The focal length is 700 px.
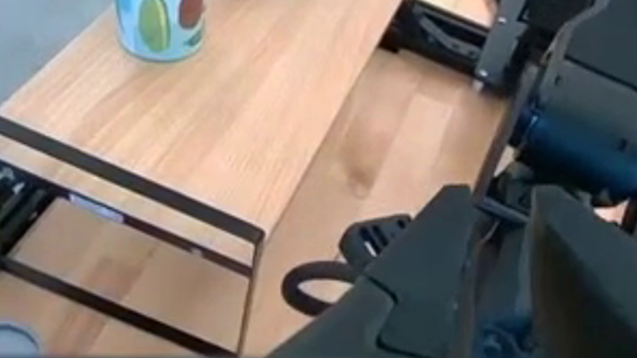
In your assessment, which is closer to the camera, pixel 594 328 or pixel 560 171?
pixel 594 328

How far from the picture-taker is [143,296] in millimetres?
579

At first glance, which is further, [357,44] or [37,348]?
[357,44]

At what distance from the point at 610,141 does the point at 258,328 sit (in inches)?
14.18

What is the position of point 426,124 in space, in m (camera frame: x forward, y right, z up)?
(0.733, 0.116, 0.059)

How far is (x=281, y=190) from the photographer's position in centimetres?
47.7

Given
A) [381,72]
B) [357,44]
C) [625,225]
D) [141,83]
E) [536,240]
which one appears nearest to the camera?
[536,240]

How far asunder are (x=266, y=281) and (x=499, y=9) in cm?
45.2

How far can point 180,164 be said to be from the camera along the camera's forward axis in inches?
18.77

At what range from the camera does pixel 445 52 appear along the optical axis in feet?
2.561

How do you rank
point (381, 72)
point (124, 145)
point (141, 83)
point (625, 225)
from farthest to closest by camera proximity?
point (381, 72)
point (141, 83)
point (124, 145)
point (625, 225)

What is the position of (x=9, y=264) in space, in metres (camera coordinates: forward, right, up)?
(0.579, -0.230, -0.062)

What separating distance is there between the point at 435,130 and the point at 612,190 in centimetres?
43.5

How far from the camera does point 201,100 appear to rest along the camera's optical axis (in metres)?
0.513

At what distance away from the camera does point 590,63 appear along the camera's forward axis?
0.972ft

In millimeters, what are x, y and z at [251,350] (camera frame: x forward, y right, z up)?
(565, -48, -130)

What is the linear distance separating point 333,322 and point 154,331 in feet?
1.709

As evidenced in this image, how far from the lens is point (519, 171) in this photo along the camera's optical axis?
31.8 centimetres

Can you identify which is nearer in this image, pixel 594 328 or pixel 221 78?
pixel 594 328

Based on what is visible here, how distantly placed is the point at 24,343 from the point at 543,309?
0.458 m

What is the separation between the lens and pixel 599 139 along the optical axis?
287 millimetres

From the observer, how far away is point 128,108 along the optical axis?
49.9 centimetres

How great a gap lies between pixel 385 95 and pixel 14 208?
363 millimetres
